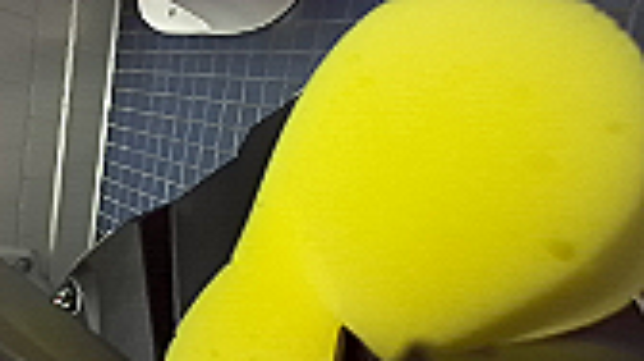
### Need depth of pixel (151, 274) from the camera.
A) 42.4 cm B) 25.9 cm
A) 42.4 cm

### Need depth of the blue tiled floor seen at (182, 117) from the camera.
A) 40.4 cm B) 293.5 cm C) 151.5 cm D) 78.3 cm
D) 78.3 cm

### Need depth of pixel (132, 28) from the camera.
A) 88.9 cm B) 60.8 cm
A) 88.9 cm

### Need depth of pixel (101, 289) from the camera.
A) 46.0 cm B) 187.2 cm C) 22.8 cm D) 92.8 cm
A) 46.0 cm

### Need depth of pixel (32, 174) from the camera.
A) 162.4 cm B) 85.7 cm
B) 85.7 cm

